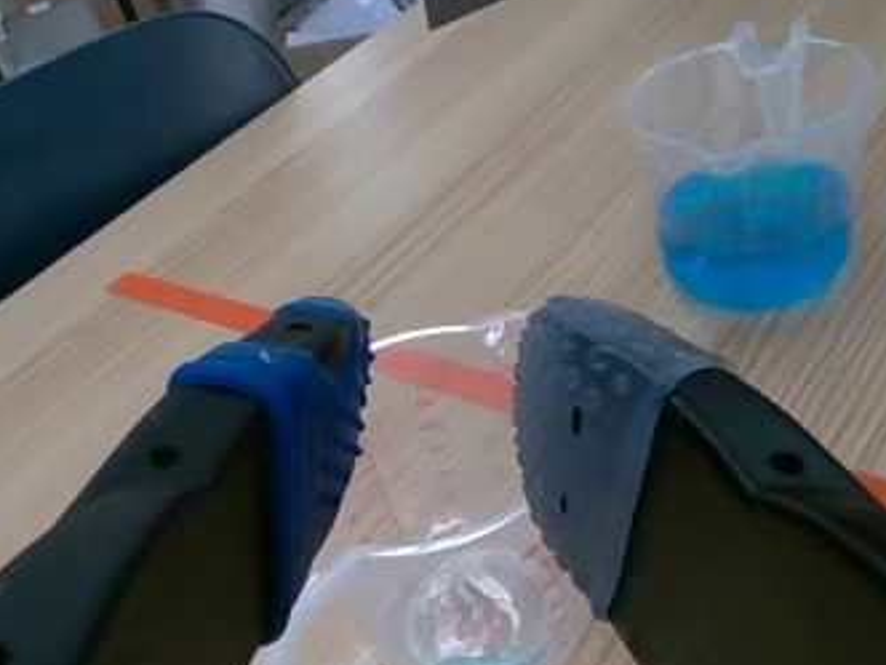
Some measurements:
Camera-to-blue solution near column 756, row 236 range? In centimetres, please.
40.2 centimeters
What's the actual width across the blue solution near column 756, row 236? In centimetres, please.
7.1 centimeters
